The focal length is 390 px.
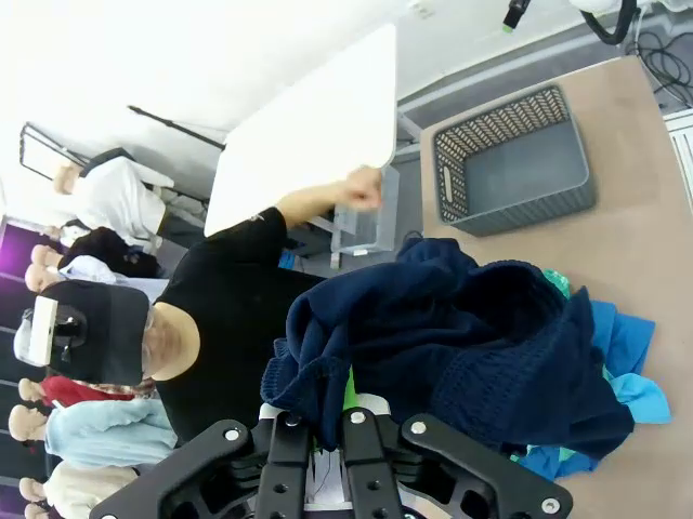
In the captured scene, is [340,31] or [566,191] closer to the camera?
[566,191]

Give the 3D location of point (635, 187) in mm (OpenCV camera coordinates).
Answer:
(532, -136, 581)

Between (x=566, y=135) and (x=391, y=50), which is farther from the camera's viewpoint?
(x=391, y=50)

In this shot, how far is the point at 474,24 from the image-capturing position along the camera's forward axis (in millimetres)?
1647

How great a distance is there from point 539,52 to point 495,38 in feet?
0.84

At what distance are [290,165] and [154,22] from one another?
1.25 metres

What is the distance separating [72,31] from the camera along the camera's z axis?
62.12 inches

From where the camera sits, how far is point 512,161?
2.570 ft

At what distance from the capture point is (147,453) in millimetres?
1562

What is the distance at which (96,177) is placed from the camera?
2.61m

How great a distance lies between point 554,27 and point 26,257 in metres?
6.33

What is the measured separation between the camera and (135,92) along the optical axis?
7.340ft

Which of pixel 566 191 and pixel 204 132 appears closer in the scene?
pixel 566 191

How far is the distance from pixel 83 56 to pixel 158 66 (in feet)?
1.74

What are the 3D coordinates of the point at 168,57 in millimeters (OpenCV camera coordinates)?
(-1052, -1199, 1939)

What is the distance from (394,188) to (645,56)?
5.140 feet

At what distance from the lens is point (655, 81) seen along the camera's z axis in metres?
1.23

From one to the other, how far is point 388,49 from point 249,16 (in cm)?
95.3

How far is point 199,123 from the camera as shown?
8.739 feet

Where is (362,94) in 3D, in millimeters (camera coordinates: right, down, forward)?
(51, -552, 1226)

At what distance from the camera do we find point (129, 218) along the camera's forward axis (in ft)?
9.41

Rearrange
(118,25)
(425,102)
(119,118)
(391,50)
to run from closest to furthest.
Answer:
(391,50) < (118,25) < (425,102) < (119,118)

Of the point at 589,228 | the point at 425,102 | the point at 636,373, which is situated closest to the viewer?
the point at 636,373
